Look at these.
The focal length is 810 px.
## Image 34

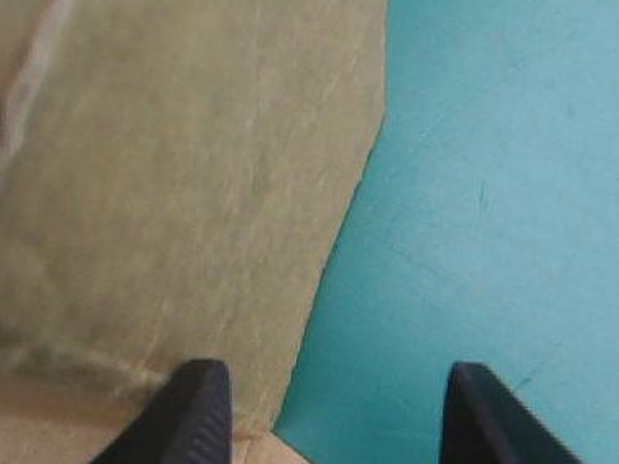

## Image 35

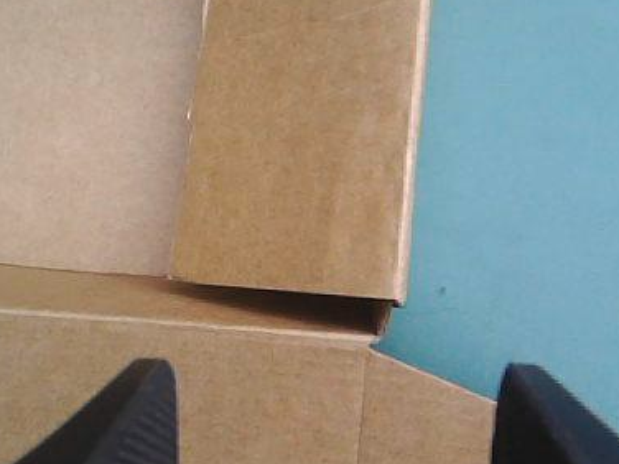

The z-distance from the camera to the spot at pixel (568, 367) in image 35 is 0.32 m.
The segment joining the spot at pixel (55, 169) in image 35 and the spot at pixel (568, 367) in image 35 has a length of 0.22 m.
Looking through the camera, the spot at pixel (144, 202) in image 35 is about 0.33 m away.
